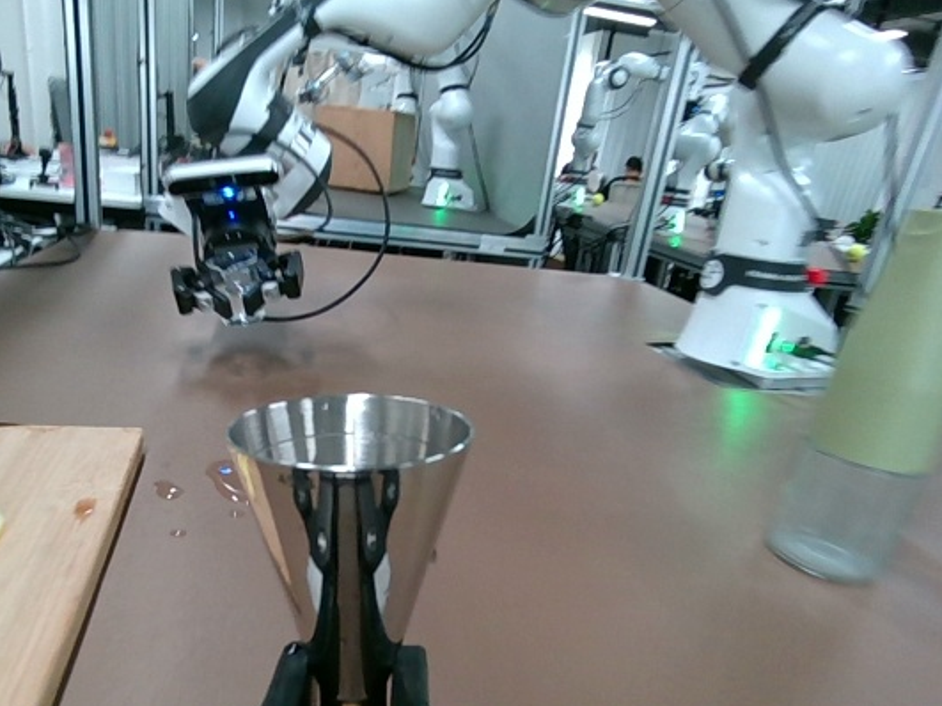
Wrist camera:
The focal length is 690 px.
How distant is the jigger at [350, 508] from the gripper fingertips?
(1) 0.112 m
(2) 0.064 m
(2) 0.064 m
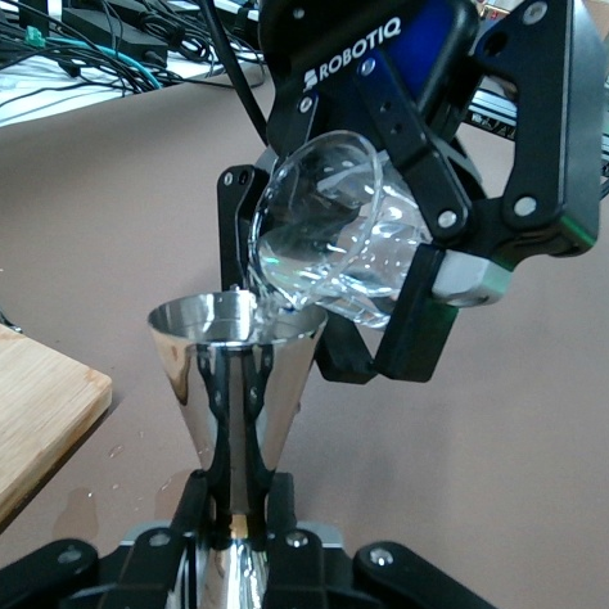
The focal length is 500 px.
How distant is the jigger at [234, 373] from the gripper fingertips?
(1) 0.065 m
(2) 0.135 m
(1) 0.065 m
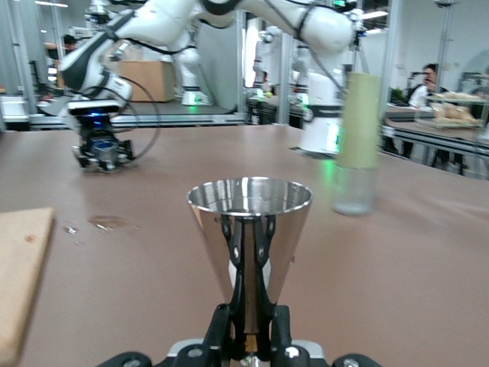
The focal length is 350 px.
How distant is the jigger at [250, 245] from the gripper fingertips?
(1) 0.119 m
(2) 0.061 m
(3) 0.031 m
(2) 0.061 m
